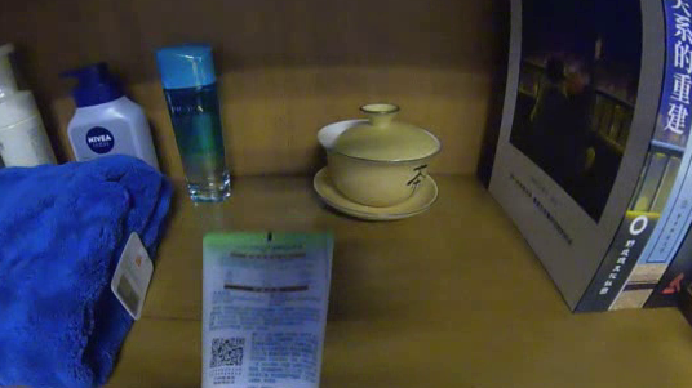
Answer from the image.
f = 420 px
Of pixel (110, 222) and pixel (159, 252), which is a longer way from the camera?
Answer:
Pixel (159, 252).
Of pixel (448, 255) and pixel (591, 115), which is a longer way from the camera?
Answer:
Pixel (448, 255).
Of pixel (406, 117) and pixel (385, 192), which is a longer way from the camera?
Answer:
Pixel (406, 117).
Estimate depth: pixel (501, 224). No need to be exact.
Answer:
14 in.
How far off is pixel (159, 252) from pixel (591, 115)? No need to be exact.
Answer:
13 in.
